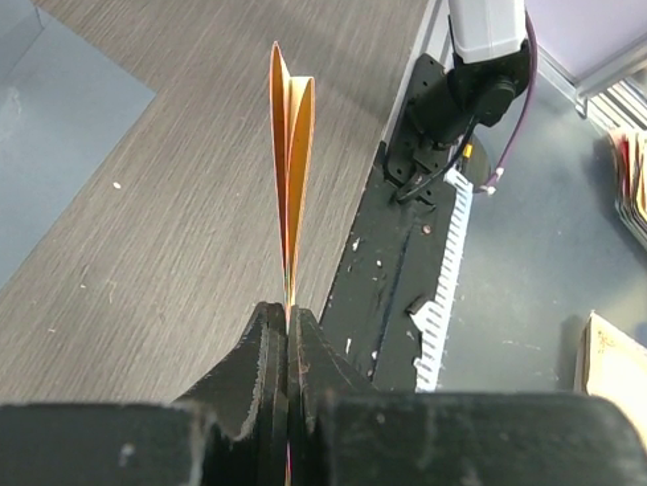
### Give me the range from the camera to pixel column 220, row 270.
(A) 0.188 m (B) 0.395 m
B

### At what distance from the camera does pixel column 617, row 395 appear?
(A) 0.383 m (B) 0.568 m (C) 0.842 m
B

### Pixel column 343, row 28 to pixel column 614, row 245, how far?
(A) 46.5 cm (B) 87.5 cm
A

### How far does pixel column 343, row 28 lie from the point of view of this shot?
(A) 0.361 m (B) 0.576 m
B

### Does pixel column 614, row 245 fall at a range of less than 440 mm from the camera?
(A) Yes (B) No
B

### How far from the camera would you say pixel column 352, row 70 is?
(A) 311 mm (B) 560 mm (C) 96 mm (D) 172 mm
B

